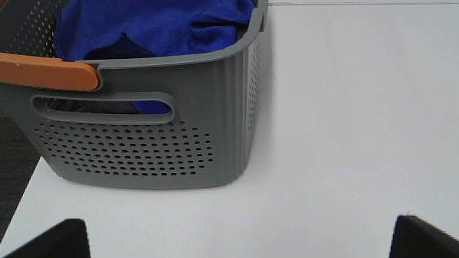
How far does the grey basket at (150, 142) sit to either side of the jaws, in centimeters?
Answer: Maybe 8.0 centimeters to the left.
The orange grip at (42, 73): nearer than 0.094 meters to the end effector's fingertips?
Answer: No
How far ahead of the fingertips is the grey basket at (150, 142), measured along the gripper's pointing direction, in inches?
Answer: Roughly 9.1 inches.
